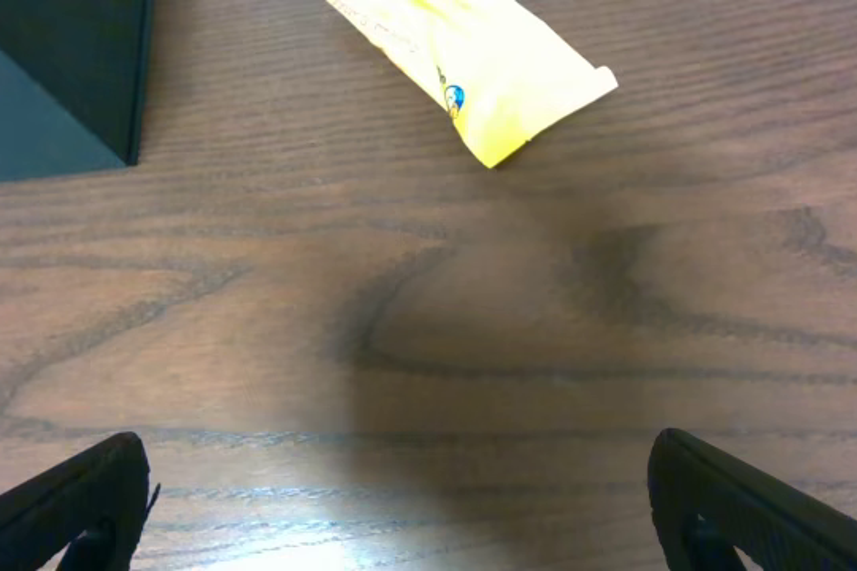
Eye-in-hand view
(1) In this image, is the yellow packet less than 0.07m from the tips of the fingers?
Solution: Nope
